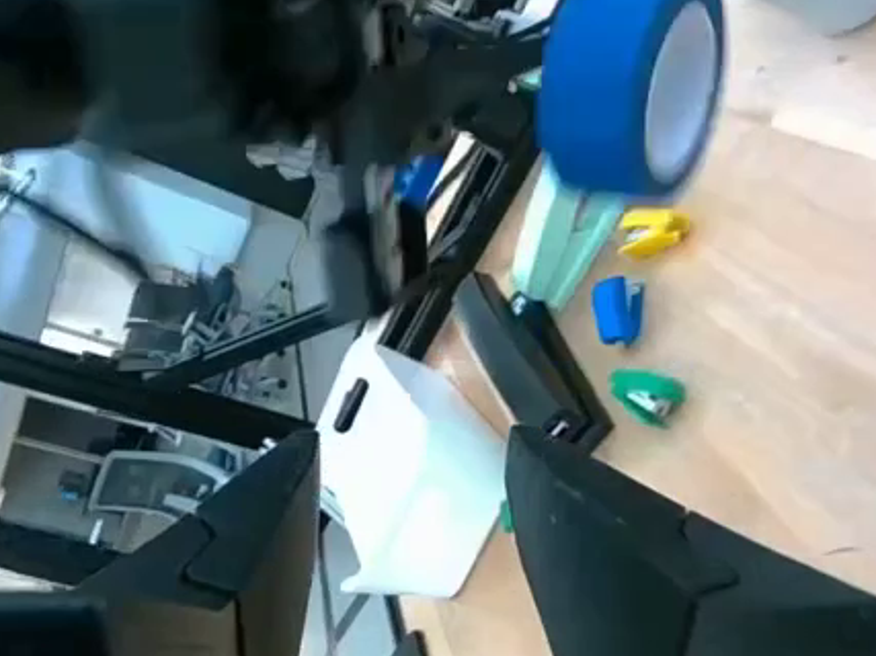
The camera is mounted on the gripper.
Along the direction of approach, how far does the blue tape roll at (x=634, y=48) lie ahead of the tips (mm)? No need to be exact. Answer in JSON.
Answer:
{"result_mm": 79}
How far is the blue tape roll at (x=634, y=48) displaced vertically from the end effector's aim, in the end effector frame (mm)? No need to be exact. Answer in JSON. Use signs: + is up.
Answer:
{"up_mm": 66}
am i left of the blue tape roll at (x=634, y=48)
Answer in JSON.
Answer:
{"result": true}
